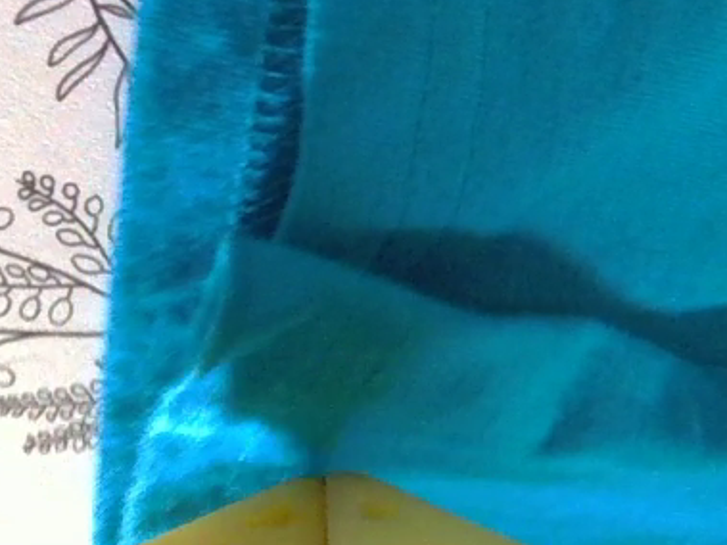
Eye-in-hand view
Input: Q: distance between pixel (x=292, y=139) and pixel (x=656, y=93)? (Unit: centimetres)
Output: 4.4 cm
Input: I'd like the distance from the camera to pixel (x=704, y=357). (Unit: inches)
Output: 4.4 in
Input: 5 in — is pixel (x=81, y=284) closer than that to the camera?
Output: Yes
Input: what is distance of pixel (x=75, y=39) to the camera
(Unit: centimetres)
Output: 7.1 cm
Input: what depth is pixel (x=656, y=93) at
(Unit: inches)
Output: 3.6 in
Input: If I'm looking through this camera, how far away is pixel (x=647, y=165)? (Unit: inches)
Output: 3.7 in
